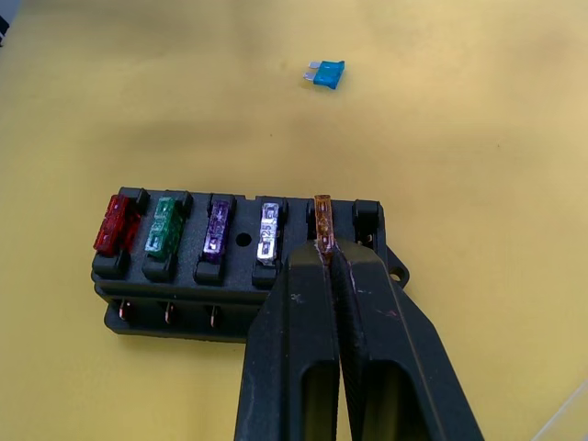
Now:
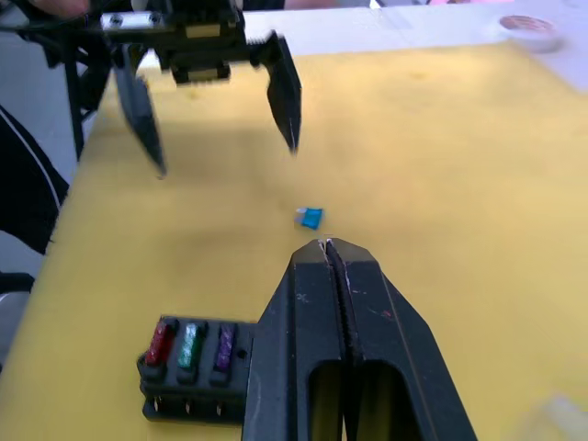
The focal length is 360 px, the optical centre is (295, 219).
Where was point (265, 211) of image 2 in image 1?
[266, 67]
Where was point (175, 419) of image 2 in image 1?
[152, 331]
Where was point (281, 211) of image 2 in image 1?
[288, 67]
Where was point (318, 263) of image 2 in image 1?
on the gripper
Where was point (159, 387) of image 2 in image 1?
[120, 285]
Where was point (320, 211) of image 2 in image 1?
[341, 64]
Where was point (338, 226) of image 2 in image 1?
[366, 84]
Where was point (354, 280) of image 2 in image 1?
on the gripper
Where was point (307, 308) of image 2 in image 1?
on the gripper
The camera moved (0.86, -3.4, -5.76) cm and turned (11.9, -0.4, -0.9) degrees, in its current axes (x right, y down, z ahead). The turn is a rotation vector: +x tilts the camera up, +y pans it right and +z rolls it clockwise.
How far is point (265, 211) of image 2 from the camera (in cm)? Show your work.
Match in image 1: (266, 67)
Lens distortion: small
Corrected for the turn = (266, 67) rotated by (-11.9, 0.4, 0.9) degrees = (272, 149)
Disparity in y = 149 − 211 = -62 px
Pixels from centre = 149 − 219 = -70 px
Depth = (focal length × move down − pixels from centre × move ahead) ÷ disparity = (360 × (-3.4) − (-70) × (-5.76)) ÷ (-62) = (-1224 − 403.2) ÷ (-62) = -1627.2 ÷ (-62) = 26.2 cm
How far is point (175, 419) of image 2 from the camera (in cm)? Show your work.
Match in image 1: (152, 331)
Lens distortion: small
Corrected for the turn = (152, 331) rotated by (-11.9, 0.4, 0.9) degrees = (139, 417)
Disparity in x = 139 − 175 = -36 px
Pixels from centre = 139 − 295 = -156 px
Depth = (focal length × move right − pixels from centre × move ahead) ÷ disparity = (360 × 0.86 − (-156) × (-5.76)) ÷ (-36) = (309.6 − 898.56) ÷ (-36) = -588.96 ÷ (-36) = 16.4 cm
